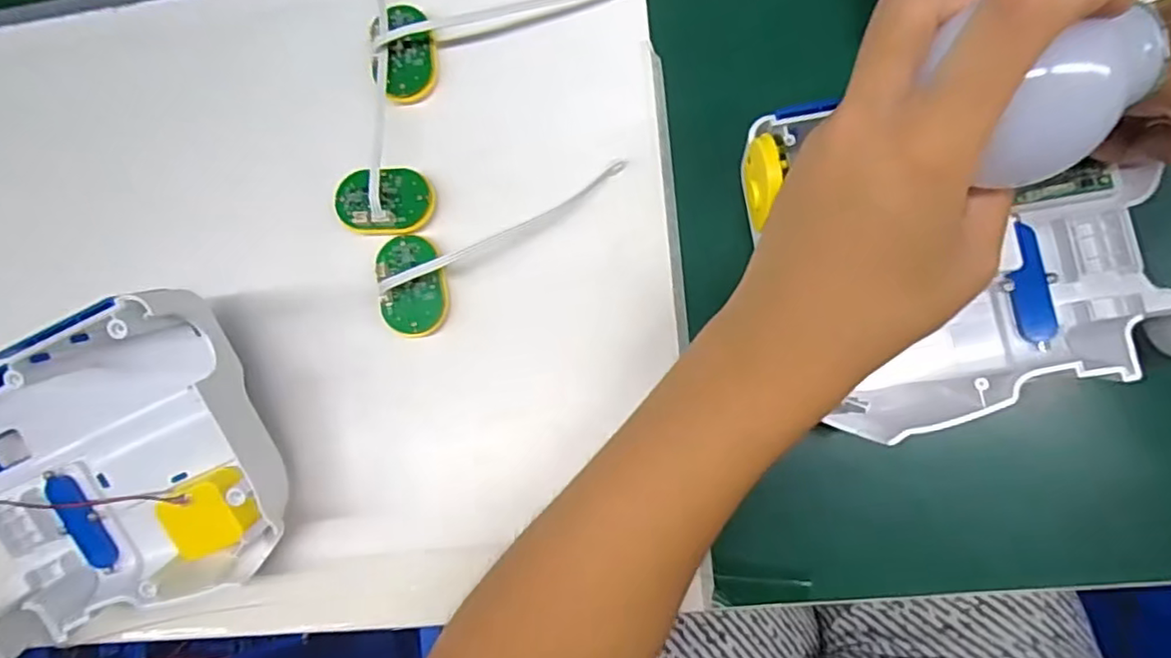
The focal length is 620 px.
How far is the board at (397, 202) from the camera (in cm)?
33.8
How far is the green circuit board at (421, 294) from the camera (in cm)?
33.2
